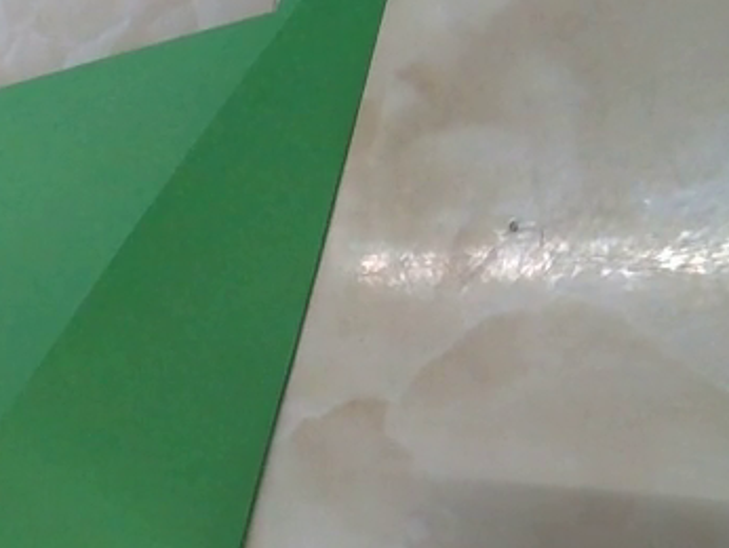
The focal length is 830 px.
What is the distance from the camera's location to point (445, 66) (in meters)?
0.106

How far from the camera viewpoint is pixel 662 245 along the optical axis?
0.301 feet

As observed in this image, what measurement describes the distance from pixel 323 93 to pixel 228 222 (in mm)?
23

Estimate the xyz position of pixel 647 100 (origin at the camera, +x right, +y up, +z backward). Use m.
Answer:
(0.029, 0.018, -0.092)

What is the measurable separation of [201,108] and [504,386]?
2.43 inches

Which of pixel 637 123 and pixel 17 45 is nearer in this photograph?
pixel 637 123

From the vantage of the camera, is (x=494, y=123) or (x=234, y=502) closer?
(x=494, y=123)

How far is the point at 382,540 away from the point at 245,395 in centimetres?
3.0

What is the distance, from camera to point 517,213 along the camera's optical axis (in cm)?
10.1

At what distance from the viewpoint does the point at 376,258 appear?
0.114 m

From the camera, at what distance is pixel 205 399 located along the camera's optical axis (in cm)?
12.7

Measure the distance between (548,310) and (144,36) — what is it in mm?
83

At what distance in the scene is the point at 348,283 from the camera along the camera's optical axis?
0.384 feet

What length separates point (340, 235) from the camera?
0.118 meters

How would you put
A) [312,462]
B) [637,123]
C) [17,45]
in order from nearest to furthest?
[637,123] → [312,462] → [17,45]

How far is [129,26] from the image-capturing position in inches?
5.58

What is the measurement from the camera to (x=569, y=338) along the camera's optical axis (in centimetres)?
9.8

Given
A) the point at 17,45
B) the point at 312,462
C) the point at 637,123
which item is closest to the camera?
the point at 637,123

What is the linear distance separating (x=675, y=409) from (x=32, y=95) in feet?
0.383

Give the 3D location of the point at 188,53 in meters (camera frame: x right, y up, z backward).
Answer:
(-0.027, 0.034, -0.128)

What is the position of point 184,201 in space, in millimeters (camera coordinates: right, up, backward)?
(-27, 11, -121)

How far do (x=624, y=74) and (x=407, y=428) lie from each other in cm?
5.1

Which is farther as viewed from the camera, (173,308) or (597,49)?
(173,308)
